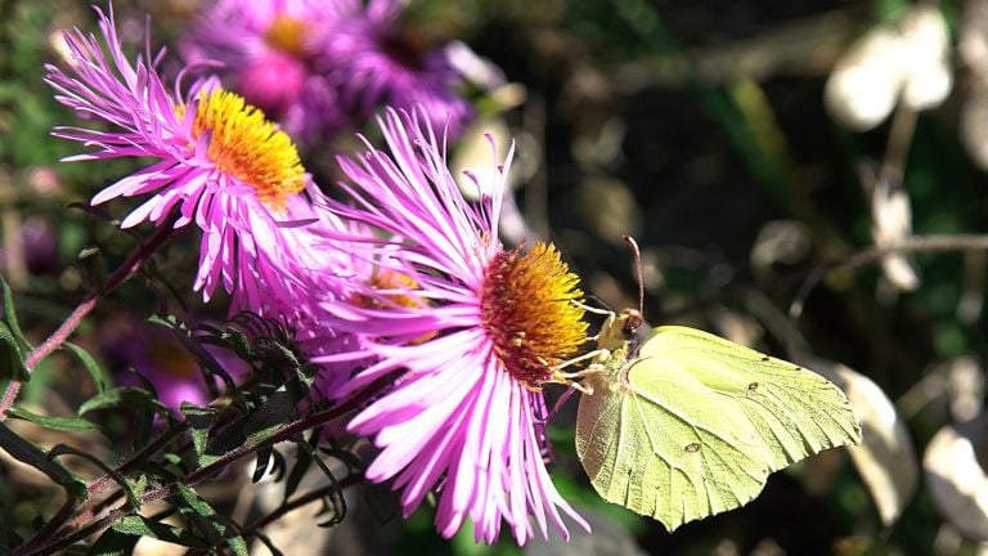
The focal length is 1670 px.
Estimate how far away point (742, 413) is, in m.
0.20
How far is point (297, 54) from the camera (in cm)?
27.5
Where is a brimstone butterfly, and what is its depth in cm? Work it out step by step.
Pixel: (697, 418)
Edge pixels: (576, 418), (857, 424)
Size in pixels = sqrt((857 - 576)^2 + (424 - 418)^2) = 281 px
Actual size ≈ 3.3 cm
Depth = focal length * actual size / size in pixels = 1670 * 3.3 / 281 = 19.6 cm
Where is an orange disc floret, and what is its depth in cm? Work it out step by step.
Pixel: (533, 312)
Edge pixels: (525, 254), (540, 385)
Size in pixels = sqrt((540 - 525)^2 + (385 - 254)^2) = 132 px
Actual size ≈ 1.4 cm
Depth = focal length * actual size / size in pixels = 1670 * 1.4 / 132 = 17.7 cm
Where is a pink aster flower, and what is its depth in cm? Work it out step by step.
Pixel: (456, 339)
Edge pixels: (405, 115), (494, 539)
Size in pixels = sqrt((494 - 405)^2 + (539 - 115)^2) = 433 px
Actual size ≈ 4.4 cm
Depth = focal length * actual size / size in pixels = 1670 * 4.4 / 433 = 17.0 cm
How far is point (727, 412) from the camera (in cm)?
19.6
